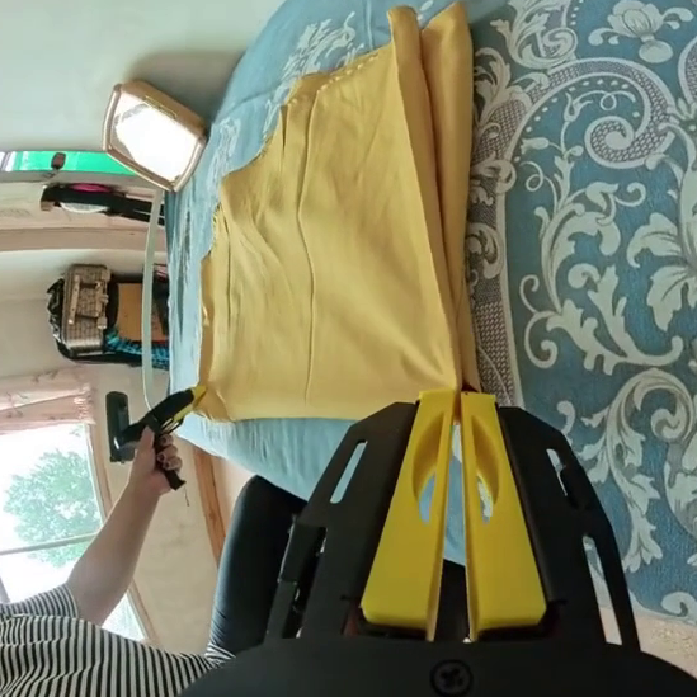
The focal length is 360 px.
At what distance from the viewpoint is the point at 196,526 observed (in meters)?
3.493

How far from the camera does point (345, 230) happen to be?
1.090 ft

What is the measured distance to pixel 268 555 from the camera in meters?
0.537

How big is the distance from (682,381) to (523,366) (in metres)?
0.090

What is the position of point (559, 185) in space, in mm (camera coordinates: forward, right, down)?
(174, 115, -101)

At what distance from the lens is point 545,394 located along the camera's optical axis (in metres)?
0.174

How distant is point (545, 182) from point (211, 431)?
0.813m

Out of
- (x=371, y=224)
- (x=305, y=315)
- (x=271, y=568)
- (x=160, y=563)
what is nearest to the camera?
(x=371, y=224)

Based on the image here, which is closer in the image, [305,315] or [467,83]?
[467,83]

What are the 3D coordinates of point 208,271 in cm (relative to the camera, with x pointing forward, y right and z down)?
(78.2, -31.4, -17.3)

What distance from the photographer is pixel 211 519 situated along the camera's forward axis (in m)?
3.578

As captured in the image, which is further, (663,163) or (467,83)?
(467,83)

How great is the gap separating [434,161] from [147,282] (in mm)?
1410

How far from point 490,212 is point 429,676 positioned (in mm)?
240

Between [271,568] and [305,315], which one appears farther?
[271,568]

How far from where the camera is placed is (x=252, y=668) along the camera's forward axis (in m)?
0.043

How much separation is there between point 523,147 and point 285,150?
0.356m

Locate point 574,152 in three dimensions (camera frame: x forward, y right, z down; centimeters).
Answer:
(16.6, 12.2, -12.3)

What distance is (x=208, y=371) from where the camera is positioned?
2.434ft

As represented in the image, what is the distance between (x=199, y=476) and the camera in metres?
3.570

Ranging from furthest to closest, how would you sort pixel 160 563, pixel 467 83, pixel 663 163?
pixel 160 563 → pixel 467 83 → pixel 663 163

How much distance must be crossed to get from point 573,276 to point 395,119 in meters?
0.212

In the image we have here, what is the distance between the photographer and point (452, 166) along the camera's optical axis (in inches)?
8.59
